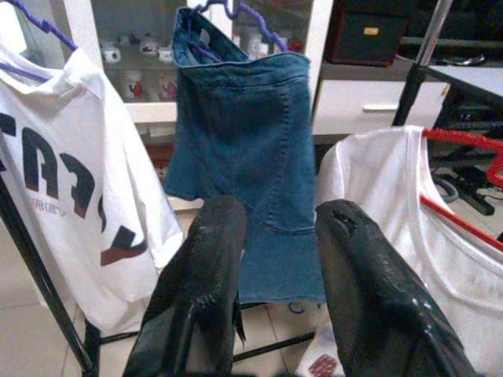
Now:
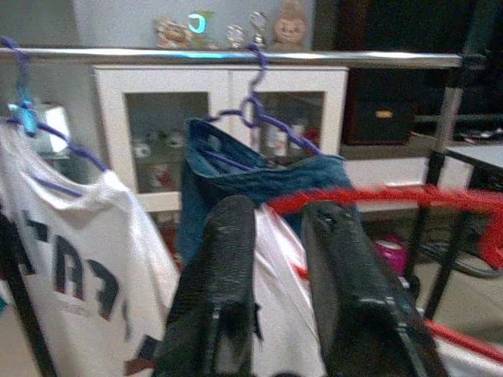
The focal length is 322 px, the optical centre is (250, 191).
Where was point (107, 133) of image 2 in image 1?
[71, 32]
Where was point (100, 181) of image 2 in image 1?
[70, 61]
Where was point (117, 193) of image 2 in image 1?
[90, 75]
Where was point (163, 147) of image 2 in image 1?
[135, 53]
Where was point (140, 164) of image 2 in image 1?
[110, 70]
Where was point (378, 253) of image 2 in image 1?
on the gripper
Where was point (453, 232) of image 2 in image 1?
hidden
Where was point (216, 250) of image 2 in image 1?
on the gripper
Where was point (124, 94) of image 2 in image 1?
out of view
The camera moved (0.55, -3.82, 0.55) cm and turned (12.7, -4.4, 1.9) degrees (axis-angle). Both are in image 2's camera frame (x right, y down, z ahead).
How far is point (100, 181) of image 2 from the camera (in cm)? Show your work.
In image 1: (70, 61)
Lens distortion: small
Without the rotation = (70, 61) rotated by (-12.7, 4.4, -1.9) degrees = (108, 147)
Disparity in y = 147 − 181 = -34 px
Pixels from centre = 147 − 191 = -44 px
Depth = (focal length × move down − pixels from centre × move ahead) / disparity = (322 × (-3.82) − (-44) × 0.55) / (-34) = (-1230.04 − (-24.2)) / (-34) = -1205.84 / (-34) = 35.5 cm
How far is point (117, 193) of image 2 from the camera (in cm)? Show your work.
In image 1: (90, 75)
Lens distortion: small
Without the rotation = (90, 75) rotated by (-12.7, 4.4, -1.9) degrees = (124, 158)
Disparity in y = 158 − 193 = -35 px
Pixels from centre = 158 − 191 = -33 px
Depth = (focal length × move down − pixels from centre × move ahead) / disparity = (322 × (-3.82) − (-33) × 0.55) / (-35) = (-1230.04 − (-18.15)) / (-35) = -1211.89 / (-35) = 34.6 cm
